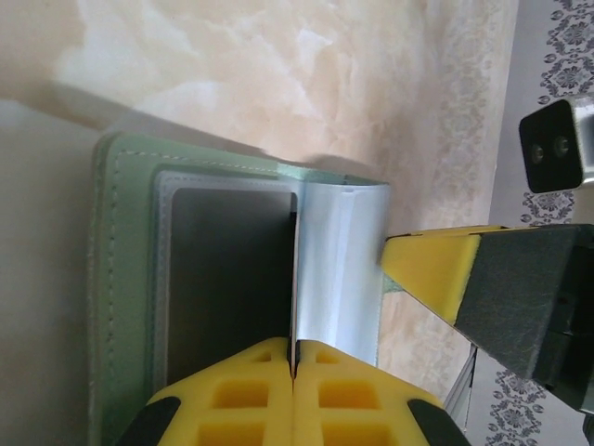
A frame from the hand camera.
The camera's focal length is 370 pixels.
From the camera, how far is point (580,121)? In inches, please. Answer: 6.1 in
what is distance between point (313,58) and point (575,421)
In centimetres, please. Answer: 68.8 cm
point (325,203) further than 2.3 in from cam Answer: Yep
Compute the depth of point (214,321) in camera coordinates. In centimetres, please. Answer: 9.4 cm
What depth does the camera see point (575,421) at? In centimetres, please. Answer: 54.3 cm
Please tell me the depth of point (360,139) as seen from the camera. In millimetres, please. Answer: 164 mm
